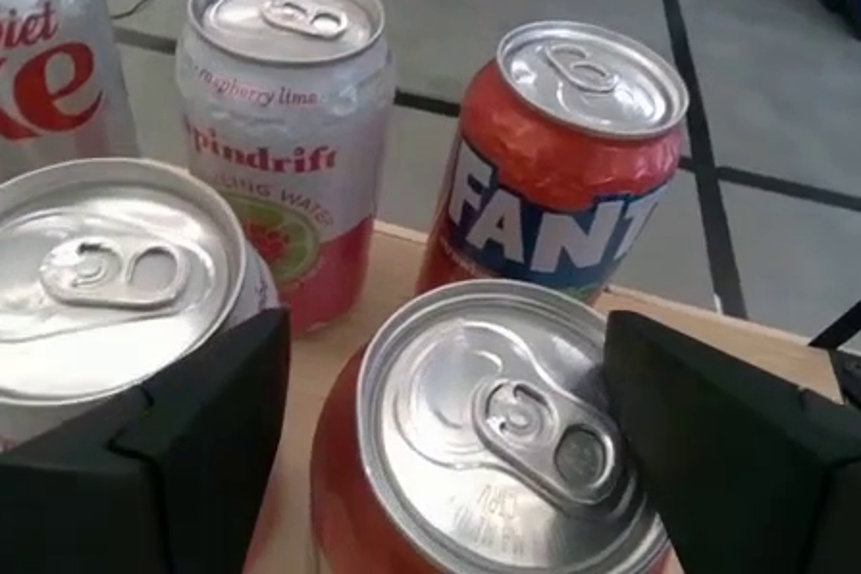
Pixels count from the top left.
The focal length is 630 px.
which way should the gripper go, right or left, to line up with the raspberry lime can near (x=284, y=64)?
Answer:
left
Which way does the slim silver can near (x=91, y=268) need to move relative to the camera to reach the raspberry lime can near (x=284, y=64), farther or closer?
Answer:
farther
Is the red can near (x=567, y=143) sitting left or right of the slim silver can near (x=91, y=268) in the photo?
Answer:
right
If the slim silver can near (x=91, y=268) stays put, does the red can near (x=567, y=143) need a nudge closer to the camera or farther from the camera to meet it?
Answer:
closer
